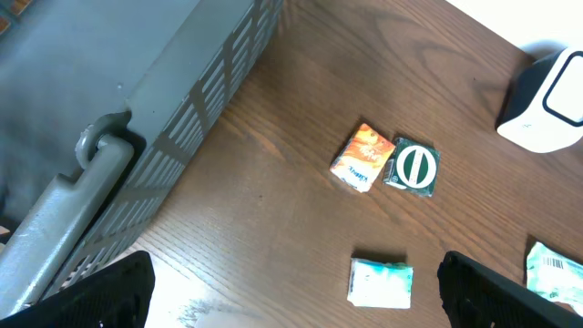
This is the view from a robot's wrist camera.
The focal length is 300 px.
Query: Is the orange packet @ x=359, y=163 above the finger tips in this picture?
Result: yep
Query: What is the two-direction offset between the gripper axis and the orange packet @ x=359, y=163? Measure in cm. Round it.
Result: 8 cm right, 9 cm down
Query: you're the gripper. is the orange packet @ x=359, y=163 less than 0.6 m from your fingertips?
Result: yep
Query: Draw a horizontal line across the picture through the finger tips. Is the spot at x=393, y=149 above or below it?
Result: above
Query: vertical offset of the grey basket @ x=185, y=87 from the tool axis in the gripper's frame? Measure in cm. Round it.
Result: 4 cm up
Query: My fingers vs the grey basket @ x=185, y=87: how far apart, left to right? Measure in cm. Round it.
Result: 6 cm left
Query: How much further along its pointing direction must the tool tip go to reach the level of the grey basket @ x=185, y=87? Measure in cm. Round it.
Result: 11 cm
